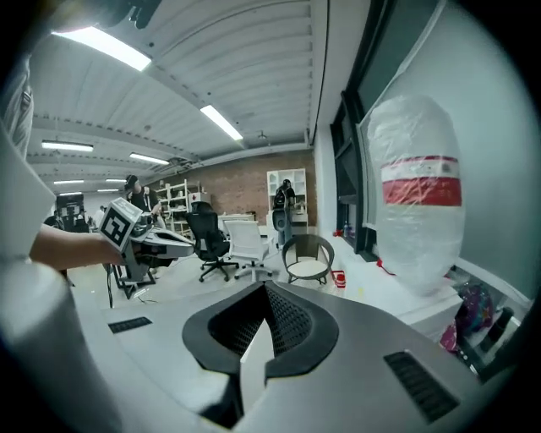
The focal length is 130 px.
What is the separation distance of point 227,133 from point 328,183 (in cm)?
217.3

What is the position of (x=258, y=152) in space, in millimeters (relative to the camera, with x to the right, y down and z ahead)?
(-348, -1771, 3311)

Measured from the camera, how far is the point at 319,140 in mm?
2285

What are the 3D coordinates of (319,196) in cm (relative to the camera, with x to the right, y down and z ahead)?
(117.1, -48.3, 296.4)

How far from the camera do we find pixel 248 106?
1853mm

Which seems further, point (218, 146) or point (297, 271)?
point (218, 146)

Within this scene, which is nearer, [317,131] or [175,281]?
[175,281]

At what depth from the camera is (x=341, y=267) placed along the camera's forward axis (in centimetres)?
125.4

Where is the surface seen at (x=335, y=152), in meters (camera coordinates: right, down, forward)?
(1.223, -1.215, 2.130)

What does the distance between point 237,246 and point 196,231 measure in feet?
1.946

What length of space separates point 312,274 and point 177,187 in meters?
4.562

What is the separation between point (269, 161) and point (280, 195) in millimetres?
1530

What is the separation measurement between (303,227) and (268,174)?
1.691m

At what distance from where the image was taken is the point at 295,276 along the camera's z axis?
1.122 m

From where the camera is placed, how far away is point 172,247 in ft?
0.700

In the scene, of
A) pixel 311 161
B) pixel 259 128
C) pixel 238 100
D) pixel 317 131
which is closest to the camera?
pixel 238 100

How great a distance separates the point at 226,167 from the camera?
3.800 m

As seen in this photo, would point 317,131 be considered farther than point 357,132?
Yes

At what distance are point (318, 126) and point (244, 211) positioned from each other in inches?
116.09

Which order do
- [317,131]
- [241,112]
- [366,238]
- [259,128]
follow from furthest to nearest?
[259,128] > [317,131] > [241,112] > [366,238]

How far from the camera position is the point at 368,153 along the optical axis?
3.754 ft

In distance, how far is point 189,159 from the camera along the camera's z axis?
3.446 meters

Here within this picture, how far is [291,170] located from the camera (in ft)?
10.454
